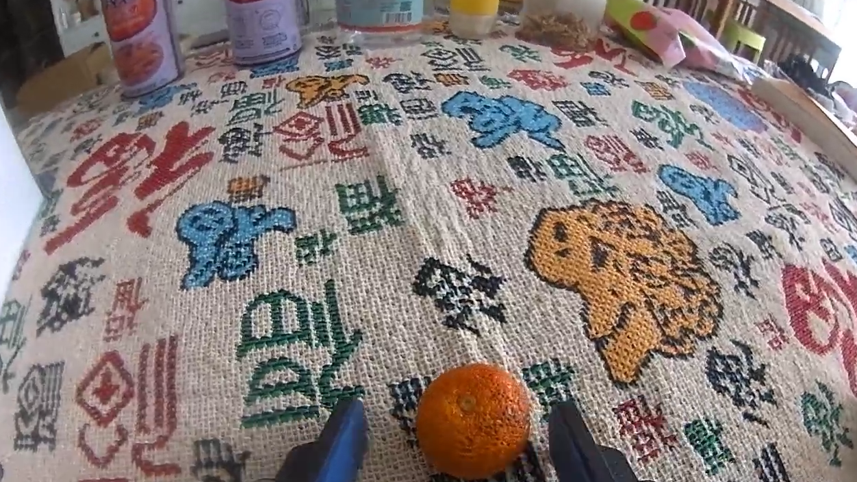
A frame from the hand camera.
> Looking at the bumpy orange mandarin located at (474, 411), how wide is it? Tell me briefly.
About 0.031 m, judging by the image.
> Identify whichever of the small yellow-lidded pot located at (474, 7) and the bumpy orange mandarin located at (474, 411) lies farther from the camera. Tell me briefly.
It's the small yellow-lidded pot.
